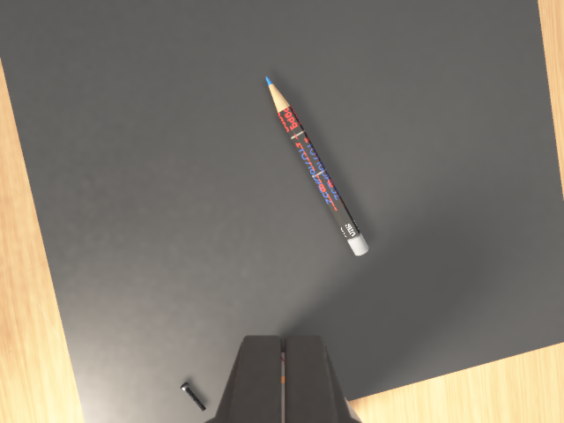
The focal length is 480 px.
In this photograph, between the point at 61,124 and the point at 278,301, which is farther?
the point at 278,301

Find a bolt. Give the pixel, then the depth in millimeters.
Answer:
(192,396), 311 millimeters

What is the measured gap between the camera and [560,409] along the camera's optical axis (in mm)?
368

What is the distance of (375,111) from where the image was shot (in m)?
0.326

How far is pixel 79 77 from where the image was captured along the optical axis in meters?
0.291

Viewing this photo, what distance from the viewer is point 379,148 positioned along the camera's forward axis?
0.328 m

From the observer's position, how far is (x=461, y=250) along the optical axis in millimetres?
344

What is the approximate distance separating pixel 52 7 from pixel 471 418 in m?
0.394

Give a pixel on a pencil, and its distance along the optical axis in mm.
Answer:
(318,172), 312 mm

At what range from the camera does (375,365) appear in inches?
13.28

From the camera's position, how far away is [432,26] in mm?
330

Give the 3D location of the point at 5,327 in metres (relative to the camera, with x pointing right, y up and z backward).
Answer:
(-0.168, -0.070, -0.293)

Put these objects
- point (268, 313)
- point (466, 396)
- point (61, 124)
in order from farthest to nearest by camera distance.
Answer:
point (466, 396)
point (268, 313)
point (61, 124)

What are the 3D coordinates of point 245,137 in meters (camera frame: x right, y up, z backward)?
(-0.024, 0.048, -0.312)

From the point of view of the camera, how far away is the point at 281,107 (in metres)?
0.306

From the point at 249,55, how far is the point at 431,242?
178 mm

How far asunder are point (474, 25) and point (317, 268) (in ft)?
0.661

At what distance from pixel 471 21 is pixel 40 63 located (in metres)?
0.284

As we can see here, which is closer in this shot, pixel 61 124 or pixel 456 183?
pixel 61 124
